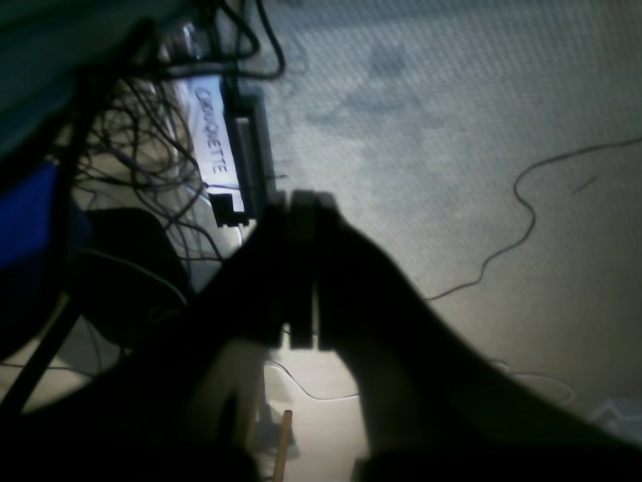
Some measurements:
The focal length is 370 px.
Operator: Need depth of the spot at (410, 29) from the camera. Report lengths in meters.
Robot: 0.500
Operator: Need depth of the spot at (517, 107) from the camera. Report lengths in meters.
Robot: 0.569
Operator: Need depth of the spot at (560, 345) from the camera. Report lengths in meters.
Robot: 0.926
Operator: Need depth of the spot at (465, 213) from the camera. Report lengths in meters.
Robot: 0.689
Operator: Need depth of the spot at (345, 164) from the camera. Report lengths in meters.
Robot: 0.622
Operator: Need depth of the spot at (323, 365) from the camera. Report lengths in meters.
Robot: 0.944
